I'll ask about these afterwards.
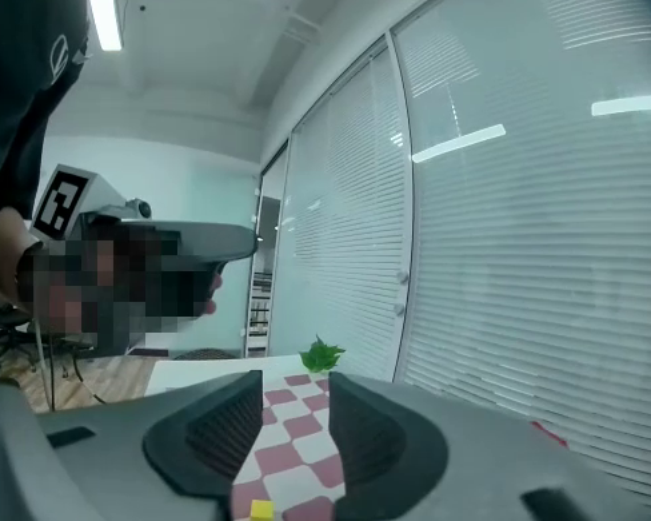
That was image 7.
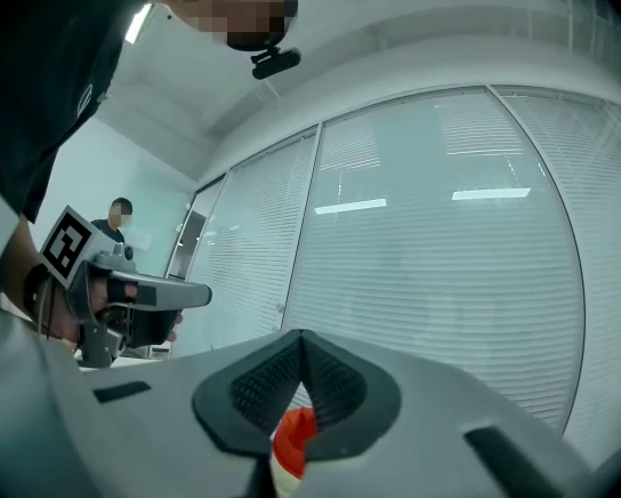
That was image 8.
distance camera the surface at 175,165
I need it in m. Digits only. 1.92
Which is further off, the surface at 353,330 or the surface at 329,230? surface at 329,230
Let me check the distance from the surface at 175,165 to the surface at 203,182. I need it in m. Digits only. 0.54
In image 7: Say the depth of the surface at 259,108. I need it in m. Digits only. 2.51
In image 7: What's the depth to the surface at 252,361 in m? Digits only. 0.69
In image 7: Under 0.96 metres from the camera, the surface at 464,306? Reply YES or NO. YES
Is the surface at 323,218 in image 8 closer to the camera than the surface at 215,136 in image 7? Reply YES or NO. YES
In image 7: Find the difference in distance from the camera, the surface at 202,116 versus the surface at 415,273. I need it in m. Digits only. 1.42
